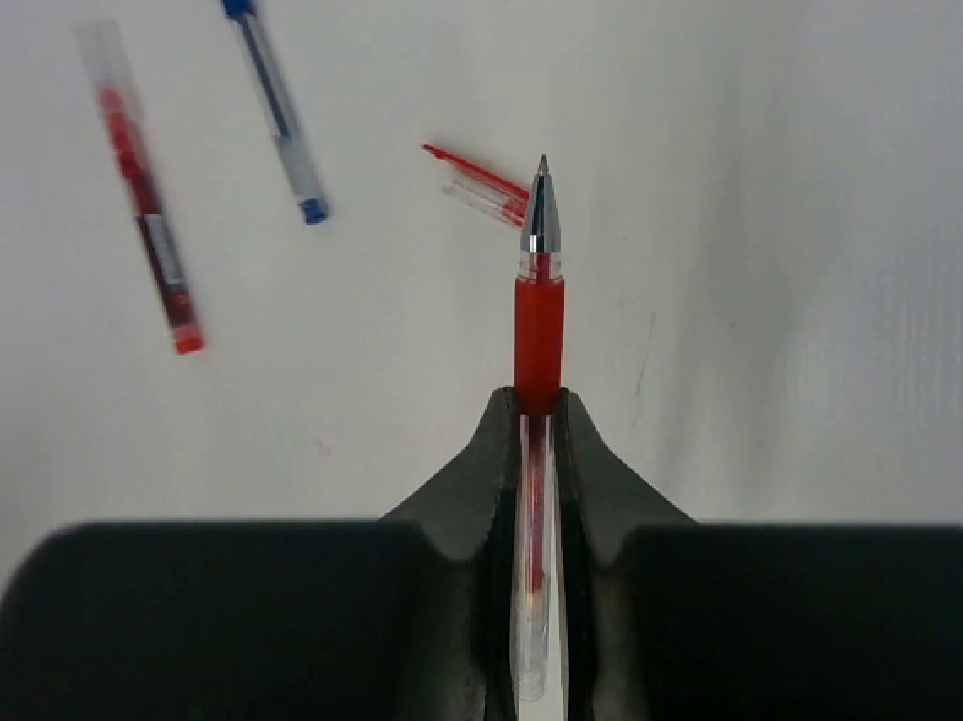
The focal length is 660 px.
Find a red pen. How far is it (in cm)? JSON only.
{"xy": [98, 37], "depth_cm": 27.4}
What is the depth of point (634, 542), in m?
0.042
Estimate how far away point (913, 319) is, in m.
0.203
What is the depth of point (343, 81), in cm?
24.6
